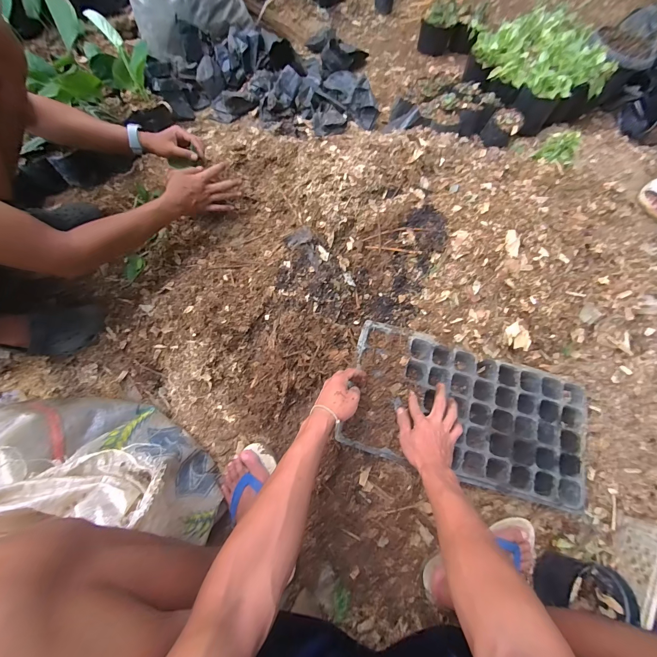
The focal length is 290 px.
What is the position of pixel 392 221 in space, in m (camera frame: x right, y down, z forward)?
(0.143, -0.238, 0.656)

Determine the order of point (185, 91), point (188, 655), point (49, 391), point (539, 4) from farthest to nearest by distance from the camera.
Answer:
point (539, 4), point (185, 91), point (49, 391), point (188, 655)

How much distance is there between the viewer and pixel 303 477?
1.352ft

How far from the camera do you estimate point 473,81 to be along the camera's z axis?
1.078 m

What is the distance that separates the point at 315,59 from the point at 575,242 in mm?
1180

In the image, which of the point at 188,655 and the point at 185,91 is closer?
the point at 188,655

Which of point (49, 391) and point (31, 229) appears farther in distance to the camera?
point (49, 391)

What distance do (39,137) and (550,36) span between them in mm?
1656

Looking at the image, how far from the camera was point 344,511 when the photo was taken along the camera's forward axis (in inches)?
24.34

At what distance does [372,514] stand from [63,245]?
2.494ft

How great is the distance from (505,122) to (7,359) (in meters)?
1.562

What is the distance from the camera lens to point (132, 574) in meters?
0.283

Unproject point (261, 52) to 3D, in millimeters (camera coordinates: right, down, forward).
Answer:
(-237, -978, 1045)

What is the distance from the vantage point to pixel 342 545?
60.0 centimetres

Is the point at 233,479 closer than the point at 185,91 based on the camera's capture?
Yes

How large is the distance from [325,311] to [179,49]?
1.151 metres

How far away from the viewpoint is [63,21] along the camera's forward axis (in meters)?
0.836

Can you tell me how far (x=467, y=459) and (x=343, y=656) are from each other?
1.352 feet

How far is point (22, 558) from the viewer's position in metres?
0.225

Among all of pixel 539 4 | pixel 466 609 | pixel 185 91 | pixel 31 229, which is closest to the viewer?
pixel 466 609

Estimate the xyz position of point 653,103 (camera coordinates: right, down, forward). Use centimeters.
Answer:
(122.4, -84.7, 110.8)

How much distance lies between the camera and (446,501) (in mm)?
444

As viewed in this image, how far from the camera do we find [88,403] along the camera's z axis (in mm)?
599
